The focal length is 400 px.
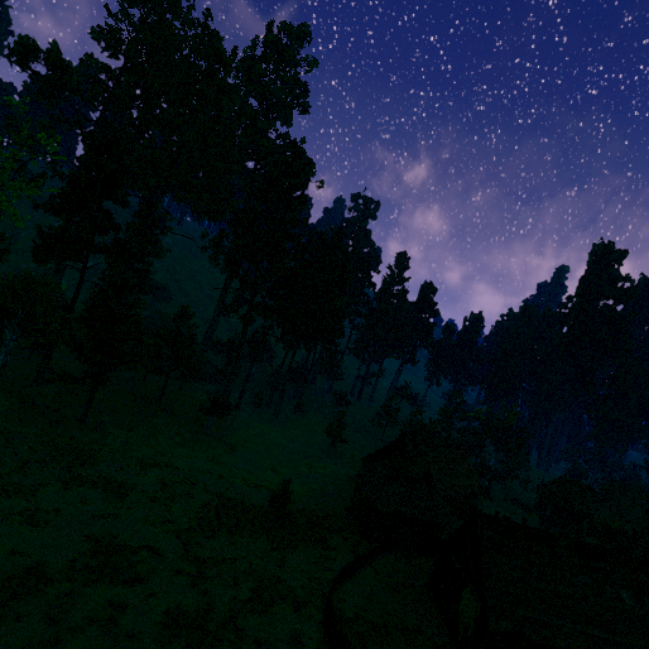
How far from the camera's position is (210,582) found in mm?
21636

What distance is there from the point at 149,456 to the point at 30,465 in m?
9.41

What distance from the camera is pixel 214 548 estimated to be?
25.0m

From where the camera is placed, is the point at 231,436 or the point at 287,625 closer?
the point at 287,625

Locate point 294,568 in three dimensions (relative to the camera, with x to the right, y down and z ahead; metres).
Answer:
(-1.81, 15.68, 24.96)

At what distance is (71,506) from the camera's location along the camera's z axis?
25.2m

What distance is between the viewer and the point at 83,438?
114 feet

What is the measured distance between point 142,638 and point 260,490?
19359 mm

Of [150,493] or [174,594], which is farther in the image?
[150,493]

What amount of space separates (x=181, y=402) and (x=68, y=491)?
23136mm

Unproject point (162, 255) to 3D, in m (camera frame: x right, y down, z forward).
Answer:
(-25.14, -10.35, 64.81)

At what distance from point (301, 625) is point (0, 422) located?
2778 cm

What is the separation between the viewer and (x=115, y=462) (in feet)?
109

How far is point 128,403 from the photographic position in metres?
44.0

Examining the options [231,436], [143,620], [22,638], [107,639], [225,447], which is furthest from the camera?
[231,436]

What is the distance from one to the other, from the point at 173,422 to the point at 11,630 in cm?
2946

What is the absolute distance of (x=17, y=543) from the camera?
20456 mm

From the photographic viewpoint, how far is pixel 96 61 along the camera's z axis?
5404cm

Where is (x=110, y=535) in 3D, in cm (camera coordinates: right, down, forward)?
(-1248, 1254, 2349)

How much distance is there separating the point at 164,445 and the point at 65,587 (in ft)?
69.7

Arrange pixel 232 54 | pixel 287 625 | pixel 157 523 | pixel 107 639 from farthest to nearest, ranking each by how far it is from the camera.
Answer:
pixel 232 54
pixel 157 523
pixel 287 625
pixel 107 639

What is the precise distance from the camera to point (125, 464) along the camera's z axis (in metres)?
33.5
